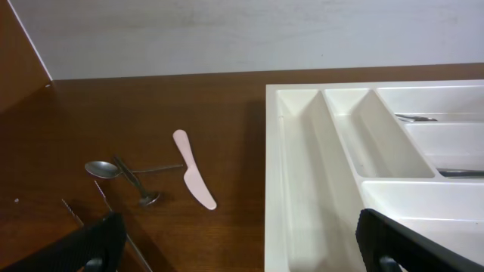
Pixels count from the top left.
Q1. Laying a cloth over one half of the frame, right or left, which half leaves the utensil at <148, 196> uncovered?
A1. right

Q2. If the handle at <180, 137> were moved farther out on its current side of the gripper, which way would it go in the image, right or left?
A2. left

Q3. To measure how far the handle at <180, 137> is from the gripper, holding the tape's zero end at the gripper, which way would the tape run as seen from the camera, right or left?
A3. left

